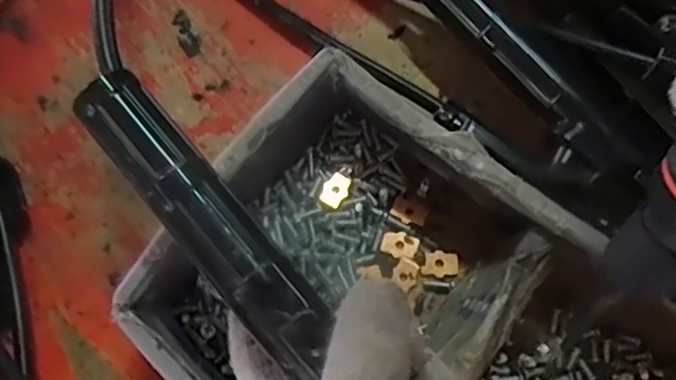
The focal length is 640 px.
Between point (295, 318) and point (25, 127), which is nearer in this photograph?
point (295, 318)

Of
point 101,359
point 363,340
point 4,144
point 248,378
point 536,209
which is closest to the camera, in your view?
point 363,340

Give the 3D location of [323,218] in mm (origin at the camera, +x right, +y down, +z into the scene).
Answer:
(-8, 15, 340)

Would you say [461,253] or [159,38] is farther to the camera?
[159,38]

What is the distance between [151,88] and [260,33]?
0.075 m

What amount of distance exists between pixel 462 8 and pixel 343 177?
0.112 m

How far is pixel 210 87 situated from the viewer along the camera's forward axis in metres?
0.384

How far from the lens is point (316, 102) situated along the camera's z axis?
0.359m

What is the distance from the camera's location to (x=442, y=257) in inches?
13.49

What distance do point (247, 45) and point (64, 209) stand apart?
0.145 meters

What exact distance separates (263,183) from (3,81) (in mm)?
178

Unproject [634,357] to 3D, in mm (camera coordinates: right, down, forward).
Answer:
(149, 84, 320)

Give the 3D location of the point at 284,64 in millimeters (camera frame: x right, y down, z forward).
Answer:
(-33, -76, 388)

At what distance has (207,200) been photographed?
250 millimetres

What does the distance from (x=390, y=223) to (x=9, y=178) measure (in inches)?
8.64

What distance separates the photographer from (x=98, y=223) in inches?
14.16

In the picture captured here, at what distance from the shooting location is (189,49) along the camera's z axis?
15.50 inches

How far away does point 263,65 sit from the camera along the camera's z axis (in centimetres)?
38.8

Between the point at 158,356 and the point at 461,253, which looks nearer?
the point at 158,356

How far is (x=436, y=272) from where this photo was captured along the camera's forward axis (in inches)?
13.38

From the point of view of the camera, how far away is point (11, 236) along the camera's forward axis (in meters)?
0.354

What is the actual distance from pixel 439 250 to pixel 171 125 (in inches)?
6.27

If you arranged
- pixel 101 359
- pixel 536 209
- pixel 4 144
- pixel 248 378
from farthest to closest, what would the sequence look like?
1. pixel 4 144
2. pixel 101 359
3. pixel 536 209
4. pixel 248 378
